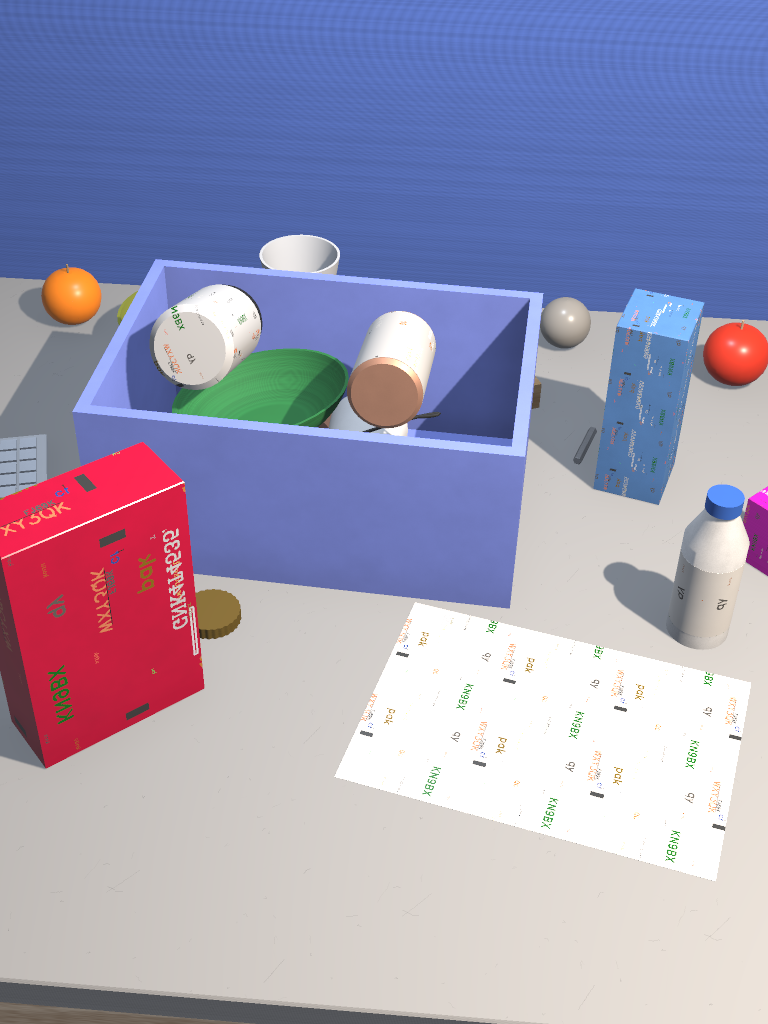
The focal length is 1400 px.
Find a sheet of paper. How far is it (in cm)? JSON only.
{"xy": [555, 738], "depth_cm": 112.6}
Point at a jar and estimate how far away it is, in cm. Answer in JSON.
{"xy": [205, 336], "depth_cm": 121.9}
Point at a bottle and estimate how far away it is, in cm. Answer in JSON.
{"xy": [709, 571], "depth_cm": 114.9}
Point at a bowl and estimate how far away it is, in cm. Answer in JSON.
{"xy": [272, 389], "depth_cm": 134.2}
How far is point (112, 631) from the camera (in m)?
1.06
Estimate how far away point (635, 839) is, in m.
1.05
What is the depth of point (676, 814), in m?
1.07
